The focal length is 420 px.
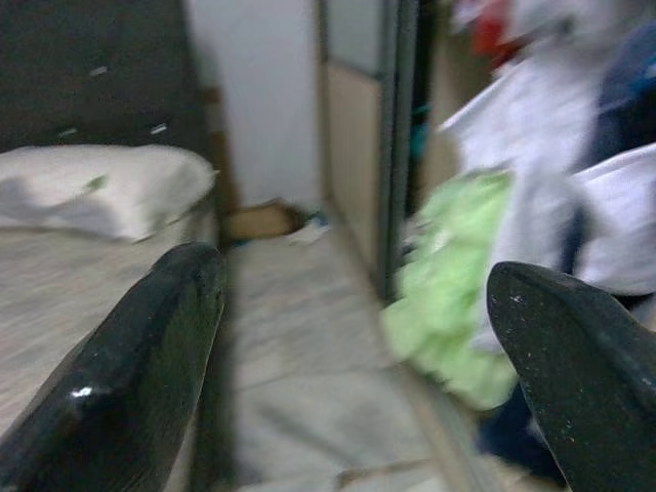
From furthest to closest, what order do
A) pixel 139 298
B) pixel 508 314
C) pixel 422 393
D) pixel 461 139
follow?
pixel 422 393
pixel 461 139
pixel 508 314
pixel 139 298

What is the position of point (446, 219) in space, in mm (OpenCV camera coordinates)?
(209, -45, 762)

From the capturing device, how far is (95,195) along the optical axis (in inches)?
36.67

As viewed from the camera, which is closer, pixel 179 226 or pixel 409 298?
pixel 409 298

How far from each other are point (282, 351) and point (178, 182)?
20.00 inches

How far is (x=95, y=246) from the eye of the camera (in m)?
0.923

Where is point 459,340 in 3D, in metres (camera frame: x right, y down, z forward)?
(0.220, 0.165, 0.719)

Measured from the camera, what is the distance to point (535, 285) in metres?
0.084

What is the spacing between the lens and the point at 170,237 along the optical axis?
963mm

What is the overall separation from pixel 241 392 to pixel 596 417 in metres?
1.016

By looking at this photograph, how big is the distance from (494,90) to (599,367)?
71.3 cm

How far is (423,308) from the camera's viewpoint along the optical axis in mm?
752

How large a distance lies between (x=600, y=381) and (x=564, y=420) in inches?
0.61

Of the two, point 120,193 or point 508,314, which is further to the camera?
point 120,193

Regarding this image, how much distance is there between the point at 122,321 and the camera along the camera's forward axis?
64 millimetres

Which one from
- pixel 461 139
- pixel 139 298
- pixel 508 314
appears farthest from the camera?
pixel 461 139

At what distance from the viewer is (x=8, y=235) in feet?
3.181

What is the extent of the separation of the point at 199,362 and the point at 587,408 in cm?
7.0

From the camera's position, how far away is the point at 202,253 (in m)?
0.090

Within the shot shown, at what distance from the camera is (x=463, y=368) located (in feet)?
2.335

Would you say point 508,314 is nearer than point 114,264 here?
Yes

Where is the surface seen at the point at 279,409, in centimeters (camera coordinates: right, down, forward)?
(-11.9, 37.6, 95.3)

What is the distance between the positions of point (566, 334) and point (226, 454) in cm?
94.0
